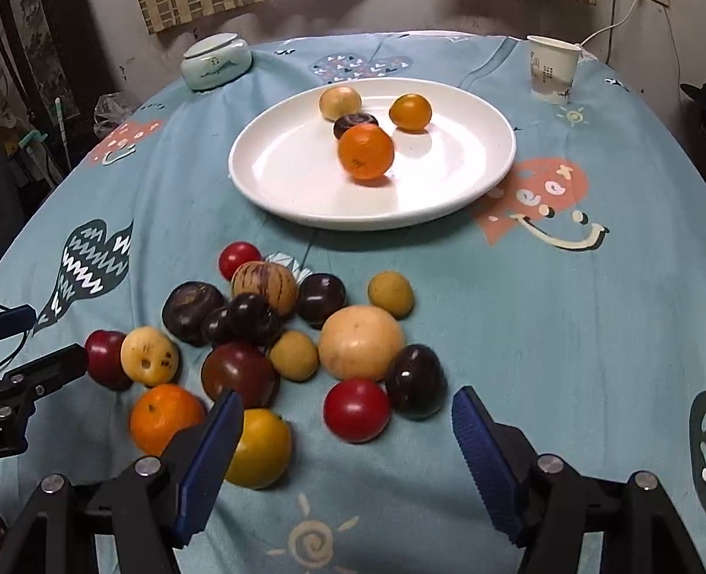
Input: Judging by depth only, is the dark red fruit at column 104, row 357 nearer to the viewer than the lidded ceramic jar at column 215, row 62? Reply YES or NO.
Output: YES
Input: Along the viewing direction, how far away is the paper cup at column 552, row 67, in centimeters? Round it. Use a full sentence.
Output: Measured from the camera, the paper cup at column 552, row 67 is 33 cm away.
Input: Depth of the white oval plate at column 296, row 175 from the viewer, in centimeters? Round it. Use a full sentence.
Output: In camera coordinates, the white oval plate at column 296, row 175 has a depth of 31 cm.
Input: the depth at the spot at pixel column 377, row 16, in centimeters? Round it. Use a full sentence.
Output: The spot at pixel column 377, row 16 is at a depth of 93 cm.
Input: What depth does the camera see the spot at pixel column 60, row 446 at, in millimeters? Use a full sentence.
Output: The z-distance from the camera to the spot at pixel column 60, row 446 is 179 mm.
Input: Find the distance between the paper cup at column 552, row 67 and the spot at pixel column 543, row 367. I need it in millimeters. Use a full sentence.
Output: Going straight from the paper cup at column 552, row 67 to the spot at pixel column 543, row 367 covers 377 mm.
